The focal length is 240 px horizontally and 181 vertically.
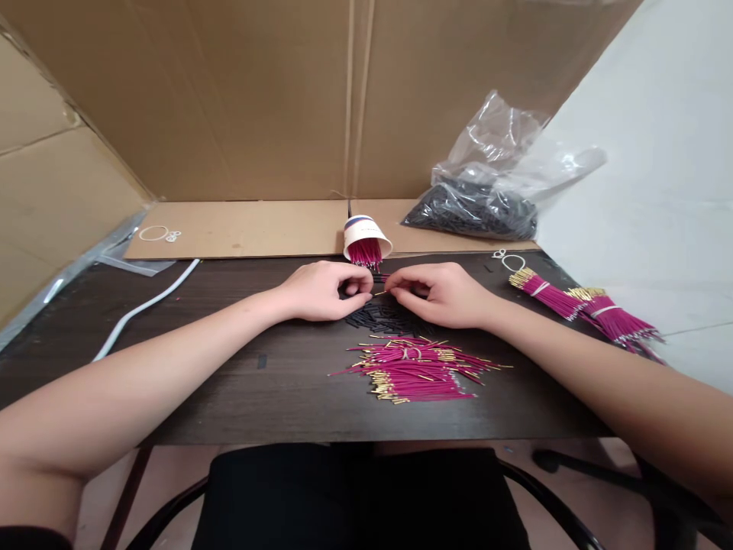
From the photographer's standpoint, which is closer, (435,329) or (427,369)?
(427,369)

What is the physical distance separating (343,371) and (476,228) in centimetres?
35.4

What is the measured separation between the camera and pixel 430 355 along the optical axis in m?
0.284

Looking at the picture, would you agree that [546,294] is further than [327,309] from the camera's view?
Yes

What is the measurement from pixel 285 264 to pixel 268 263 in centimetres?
2.8

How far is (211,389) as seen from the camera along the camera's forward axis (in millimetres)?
246

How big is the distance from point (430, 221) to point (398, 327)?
0.257 metres

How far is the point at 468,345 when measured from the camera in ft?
1.024

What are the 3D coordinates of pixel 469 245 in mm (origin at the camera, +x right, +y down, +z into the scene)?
(182, -70, 453)

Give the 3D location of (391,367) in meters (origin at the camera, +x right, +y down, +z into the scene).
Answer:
(0.027, 0.137, 0.273)

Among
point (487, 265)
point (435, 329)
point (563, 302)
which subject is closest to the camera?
point (435, 329)

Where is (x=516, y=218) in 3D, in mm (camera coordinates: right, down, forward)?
(234, -116, 406)

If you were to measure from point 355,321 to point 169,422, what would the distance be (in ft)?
0.764

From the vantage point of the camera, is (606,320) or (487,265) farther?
(487,265)

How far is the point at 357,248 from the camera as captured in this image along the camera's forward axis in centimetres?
39.5

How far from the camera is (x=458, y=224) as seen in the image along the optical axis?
42.7cm

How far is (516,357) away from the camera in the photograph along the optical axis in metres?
0.307

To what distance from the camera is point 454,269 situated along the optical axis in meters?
0.291

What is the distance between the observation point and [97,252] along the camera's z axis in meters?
0.365

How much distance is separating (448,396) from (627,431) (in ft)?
0.505

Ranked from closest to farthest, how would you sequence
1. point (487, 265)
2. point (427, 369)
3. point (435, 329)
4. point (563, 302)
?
1. point (427, 369)
2. point (435, 329)
3. point (563, 302)
4. point (487, 265)

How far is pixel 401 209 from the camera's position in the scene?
50.8 cm

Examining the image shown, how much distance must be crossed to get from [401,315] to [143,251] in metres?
0.427
